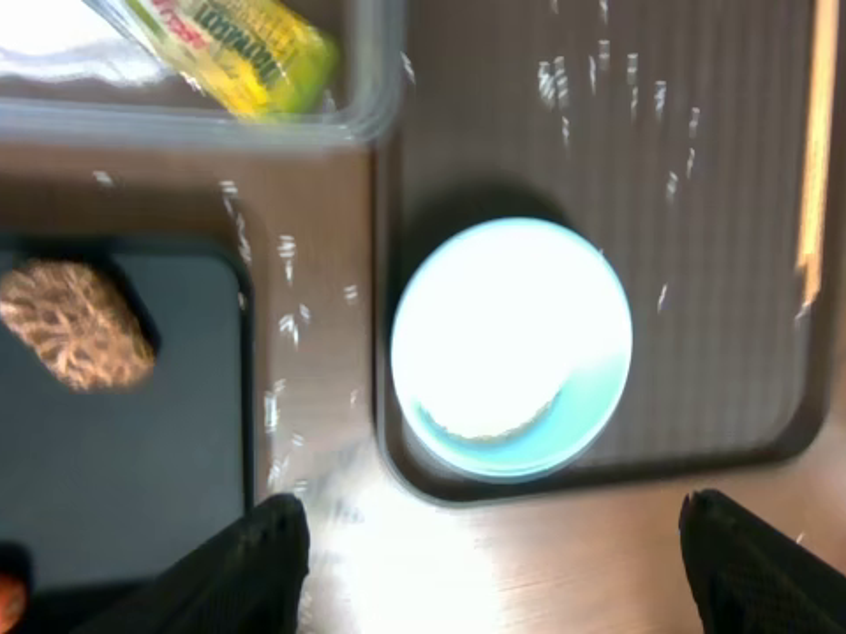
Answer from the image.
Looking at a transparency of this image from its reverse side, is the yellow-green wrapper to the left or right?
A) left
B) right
B) right
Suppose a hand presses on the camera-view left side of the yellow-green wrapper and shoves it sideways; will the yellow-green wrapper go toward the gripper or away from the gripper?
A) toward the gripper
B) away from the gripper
A) toward the gripper
